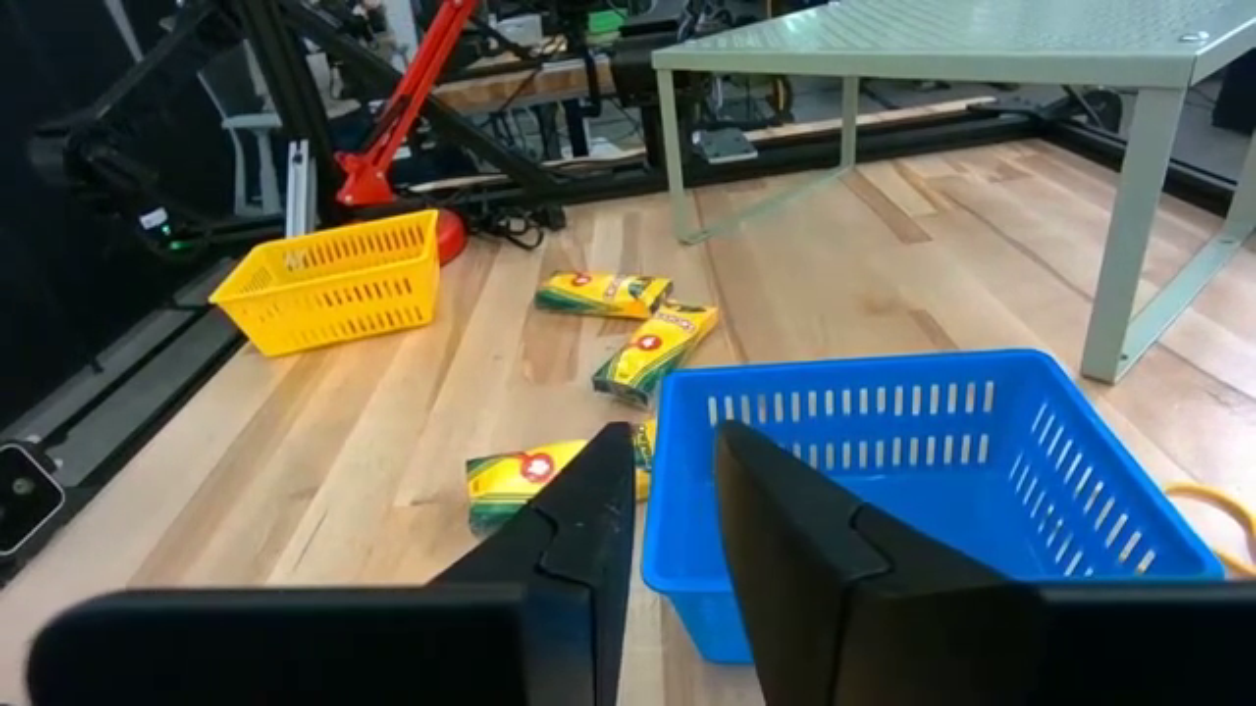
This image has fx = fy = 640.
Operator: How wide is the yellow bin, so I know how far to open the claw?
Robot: 0.149 m.
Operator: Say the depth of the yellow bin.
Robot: 0.443 m.
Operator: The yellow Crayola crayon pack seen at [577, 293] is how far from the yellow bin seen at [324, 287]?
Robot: 0.177 m.
